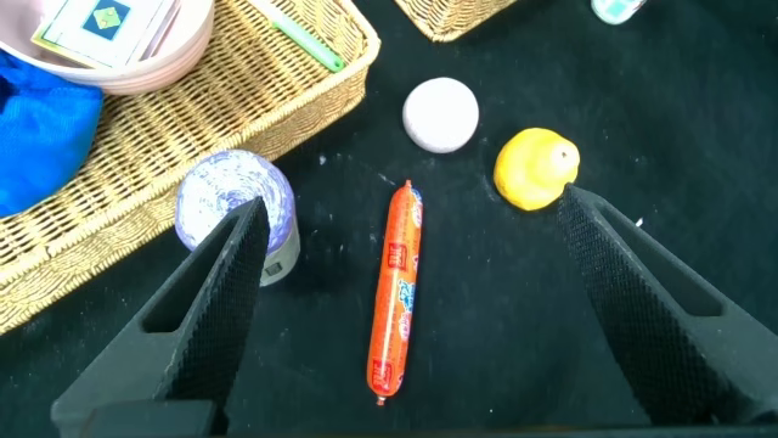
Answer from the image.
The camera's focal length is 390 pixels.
Whats the length of the orange sausage
A rough figure will do. Reply in plain English.
About 7 inches.
Quick one: is the orange sausage under 0.5 inches wide? Write 1 for yes and 0 for no.
0
